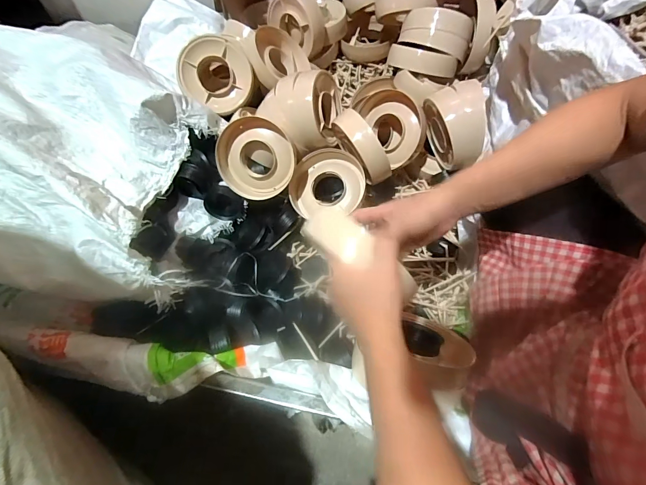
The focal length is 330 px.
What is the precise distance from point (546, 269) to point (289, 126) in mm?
519

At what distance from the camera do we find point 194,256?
649mm

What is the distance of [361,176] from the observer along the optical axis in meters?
0.710

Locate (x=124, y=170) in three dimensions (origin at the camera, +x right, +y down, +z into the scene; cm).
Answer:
(-37.3, -13.6, 62.7)

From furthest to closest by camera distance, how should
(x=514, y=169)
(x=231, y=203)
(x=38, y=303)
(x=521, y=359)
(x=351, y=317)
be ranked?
(x=231, y=203) > (x=38, y=303) > (x=521, y=359) > (x=514, y=169) > (x=351, y=317)

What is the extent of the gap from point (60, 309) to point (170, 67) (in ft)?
2.053

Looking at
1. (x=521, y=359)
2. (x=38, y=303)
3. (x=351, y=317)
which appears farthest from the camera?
(x=38, y=303)

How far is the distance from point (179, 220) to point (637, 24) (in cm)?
83.8

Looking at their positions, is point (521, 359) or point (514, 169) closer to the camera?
point (514, 169)

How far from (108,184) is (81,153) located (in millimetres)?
78

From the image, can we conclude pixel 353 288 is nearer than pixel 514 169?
Yes

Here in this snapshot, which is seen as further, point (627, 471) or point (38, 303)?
point (38, 303)

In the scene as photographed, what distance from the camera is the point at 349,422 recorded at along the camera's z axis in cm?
43.0

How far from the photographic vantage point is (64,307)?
0.578 meters

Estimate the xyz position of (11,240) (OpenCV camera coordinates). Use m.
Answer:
(-0.474, -0.003, 0.508)

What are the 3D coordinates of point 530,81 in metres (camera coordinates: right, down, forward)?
(0.307, -0.239, 0.495)

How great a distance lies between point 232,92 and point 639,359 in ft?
2.441

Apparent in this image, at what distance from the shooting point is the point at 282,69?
0.802 m

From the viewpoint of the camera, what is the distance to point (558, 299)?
1.414 ft

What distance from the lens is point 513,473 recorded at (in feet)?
1.002

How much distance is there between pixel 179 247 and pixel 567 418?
2.046 ft

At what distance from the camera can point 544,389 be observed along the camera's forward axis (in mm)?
337

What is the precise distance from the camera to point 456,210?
36.9 centimetres
